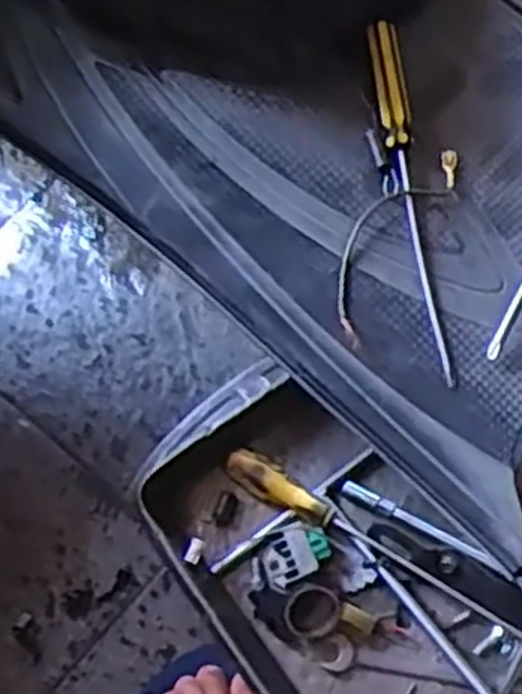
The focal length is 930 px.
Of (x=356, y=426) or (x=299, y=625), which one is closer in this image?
(x=356, y=426)

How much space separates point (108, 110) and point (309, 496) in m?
0.319

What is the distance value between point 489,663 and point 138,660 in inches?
10.13

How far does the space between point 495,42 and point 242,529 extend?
394mm

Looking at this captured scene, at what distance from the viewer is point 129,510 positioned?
0.719 metres

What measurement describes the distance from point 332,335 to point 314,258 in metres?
0.040

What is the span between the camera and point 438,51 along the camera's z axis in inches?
19.44

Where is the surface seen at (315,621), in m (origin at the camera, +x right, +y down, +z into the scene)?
(0.039, 0.197, 0.656)

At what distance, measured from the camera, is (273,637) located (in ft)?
2.207

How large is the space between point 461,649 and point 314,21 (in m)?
0.438

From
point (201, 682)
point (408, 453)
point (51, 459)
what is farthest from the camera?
point (51, 459)

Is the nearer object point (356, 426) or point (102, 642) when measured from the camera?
point (356, 426)

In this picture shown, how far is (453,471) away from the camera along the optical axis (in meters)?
0.450

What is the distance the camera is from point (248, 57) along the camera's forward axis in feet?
1.550

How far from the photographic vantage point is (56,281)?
802 millimetres

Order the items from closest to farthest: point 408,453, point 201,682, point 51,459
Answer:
point 408,453 < point 201,682 < point 51,459

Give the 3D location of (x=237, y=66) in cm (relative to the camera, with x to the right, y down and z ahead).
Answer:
(-1.0, -13.8, 48.1)

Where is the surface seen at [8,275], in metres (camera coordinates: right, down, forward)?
(-0.206, -0.057, 0.811)

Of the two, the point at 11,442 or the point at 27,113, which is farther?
the point at 11,442

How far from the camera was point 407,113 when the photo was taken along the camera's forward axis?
482 millimetres

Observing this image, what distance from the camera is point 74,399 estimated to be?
2.526 ft

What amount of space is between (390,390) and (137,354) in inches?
14.03

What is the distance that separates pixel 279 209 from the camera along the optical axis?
1.557 ft
